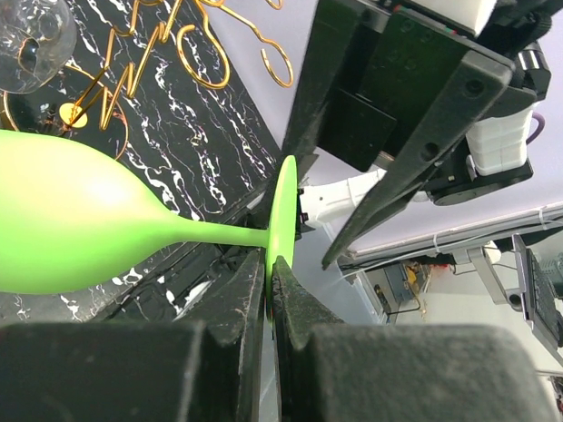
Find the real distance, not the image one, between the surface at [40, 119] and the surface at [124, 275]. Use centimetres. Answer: Approximately 22.6cm.
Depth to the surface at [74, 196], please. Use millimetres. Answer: Maybe 126mm.
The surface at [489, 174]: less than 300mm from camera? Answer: No
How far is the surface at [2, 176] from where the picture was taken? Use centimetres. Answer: 11.5cm from the camera.
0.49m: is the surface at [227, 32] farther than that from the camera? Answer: Yes
